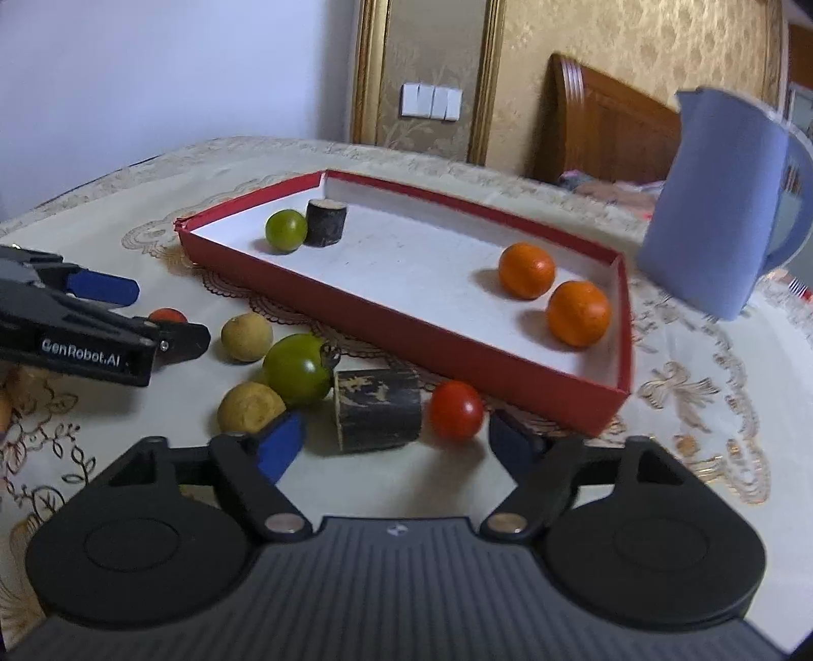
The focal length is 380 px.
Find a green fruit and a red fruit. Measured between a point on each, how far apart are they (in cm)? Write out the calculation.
Green fruit: at (286, 228), depth ≈ 27.8 cm
Red fruit: at (456, 404), depth ≈ 15.5 cm
Gap in the image plane ≈ 15.3 cm
Depth gap = 27.8 - 15.5 = 12.3 cm
Straight-line distance = sqrt(gap in the image plane^2 + depth gap^2) = sqrt(15.3^2 + 12.3^2) = 19.6 cm
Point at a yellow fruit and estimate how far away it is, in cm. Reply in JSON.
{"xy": [247, 336], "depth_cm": 18.5}
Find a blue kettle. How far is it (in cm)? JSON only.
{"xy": [707, 239], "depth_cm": 27.1}
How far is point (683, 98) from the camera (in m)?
0.258
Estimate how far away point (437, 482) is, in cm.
14.6
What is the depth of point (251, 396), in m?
0.146
